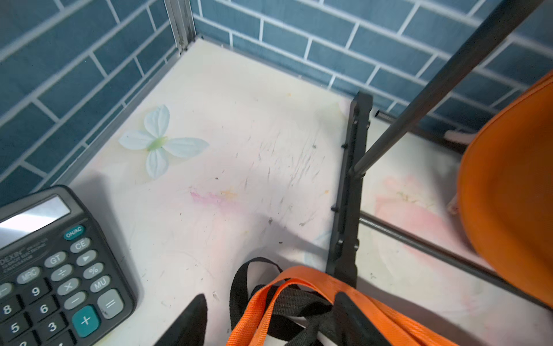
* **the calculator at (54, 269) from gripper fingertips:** 22.2 cm
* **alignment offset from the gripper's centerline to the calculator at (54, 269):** 20.3 cm to the left / 5.9 cm down
